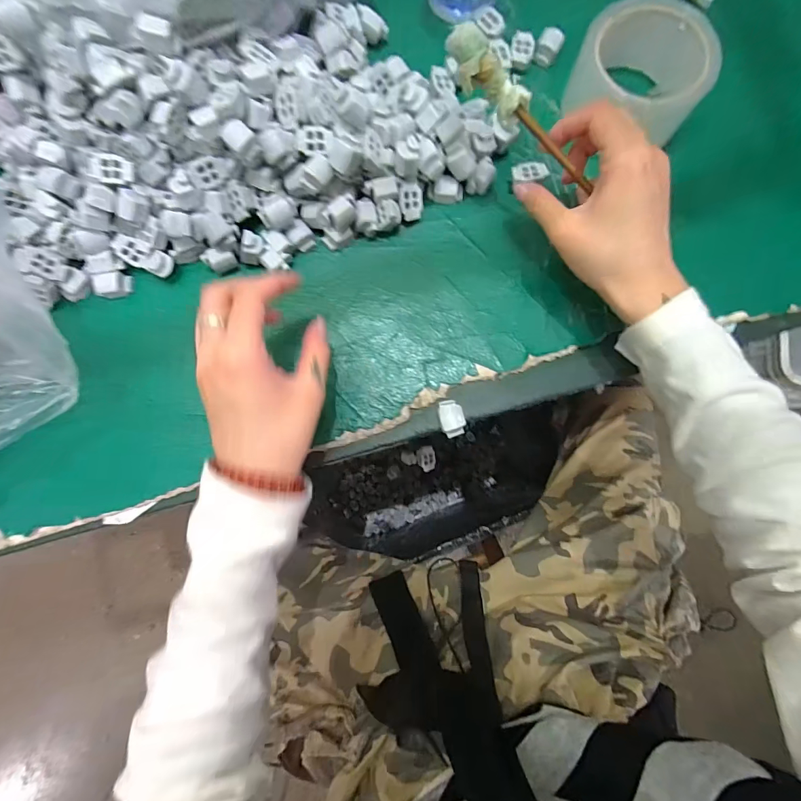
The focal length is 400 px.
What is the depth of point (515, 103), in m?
0.248
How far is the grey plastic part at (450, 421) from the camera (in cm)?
30.4
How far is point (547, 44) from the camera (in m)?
0.331
